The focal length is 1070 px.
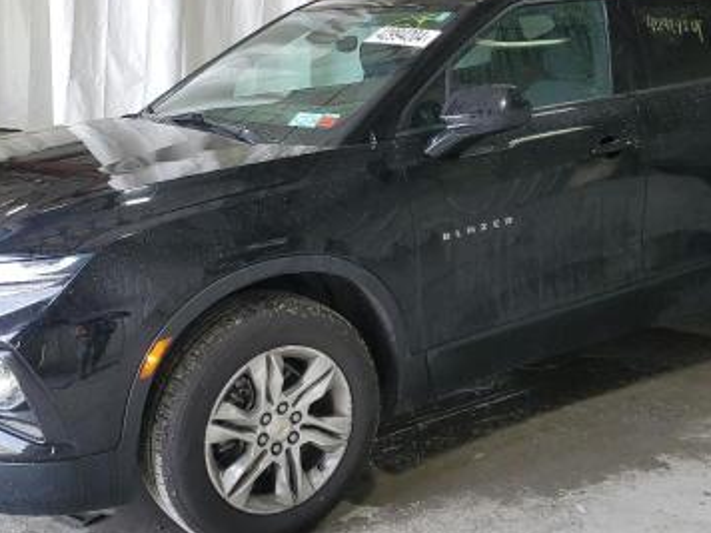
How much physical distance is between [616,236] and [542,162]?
0.45m

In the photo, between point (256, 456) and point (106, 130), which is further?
point (106, 130)

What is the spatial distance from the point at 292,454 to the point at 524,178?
1.13 meters

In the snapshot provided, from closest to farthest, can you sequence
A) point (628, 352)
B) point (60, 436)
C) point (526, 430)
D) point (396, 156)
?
point (60, 436), point (396, 156), point (526, 430), point (628, 352)

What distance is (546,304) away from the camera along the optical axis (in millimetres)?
3486

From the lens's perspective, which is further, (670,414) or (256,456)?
(670,414)

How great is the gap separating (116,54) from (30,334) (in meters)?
3.47

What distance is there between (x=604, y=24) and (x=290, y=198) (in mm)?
1503

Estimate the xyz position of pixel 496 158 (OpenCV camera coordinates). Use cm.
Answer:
(43, -33, 328)

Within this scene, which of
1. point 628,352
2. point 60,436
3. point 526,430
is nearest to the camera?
point 60,436

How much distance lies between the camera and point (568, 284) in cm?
353

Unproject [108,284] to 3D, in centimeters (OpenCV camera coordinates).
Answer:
(-60, 4, 259)

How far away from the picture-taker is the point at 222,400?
9.25ft

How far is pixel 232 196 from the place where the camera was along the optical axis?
2.81 meters

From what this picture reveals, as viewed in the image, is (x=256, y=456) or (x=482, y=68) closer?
(x=256, y=456)

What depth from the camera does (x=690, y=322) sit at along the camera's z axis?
4.93 metres

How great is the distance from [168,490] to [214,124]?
4.16 feet

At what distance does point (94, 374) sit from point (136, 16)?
354cm

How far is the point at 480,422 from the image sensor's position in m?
3.83

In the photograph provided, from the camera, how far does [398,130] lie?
3.14 meters

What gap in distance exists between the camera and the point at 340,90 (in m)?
3.36

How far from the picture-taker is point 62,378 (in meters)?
2.57

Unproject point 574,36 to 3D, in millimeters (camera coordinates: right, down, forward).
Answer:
(755, -793, 3661)
